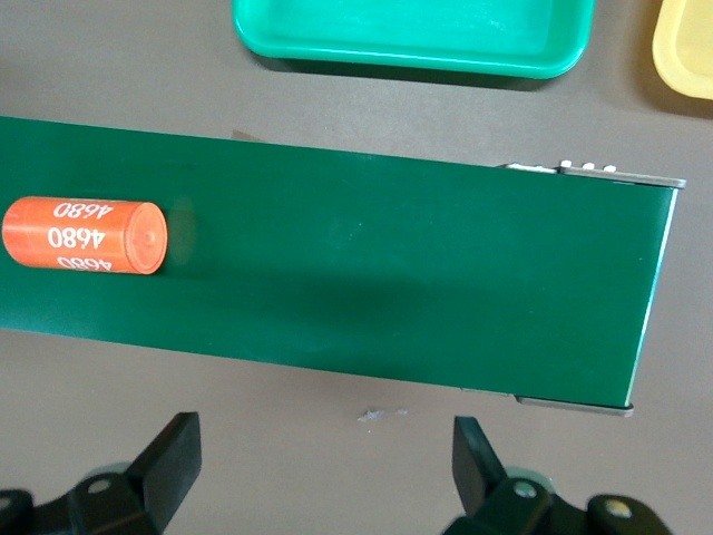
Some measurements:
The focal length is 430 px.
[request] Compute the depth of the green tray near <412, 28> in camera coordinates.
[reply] 12.8 in
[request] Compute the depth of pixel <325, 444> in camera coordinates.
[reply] 15.3 in
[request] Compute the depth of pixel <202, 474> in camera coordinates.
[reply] 15.9 in
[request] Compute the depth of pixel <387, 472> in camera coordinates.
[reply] 15.4 in
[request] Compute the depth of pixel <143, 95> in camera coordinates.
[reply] 13.7 in
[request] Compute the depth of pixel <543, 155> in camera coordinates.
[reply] 13.2 in
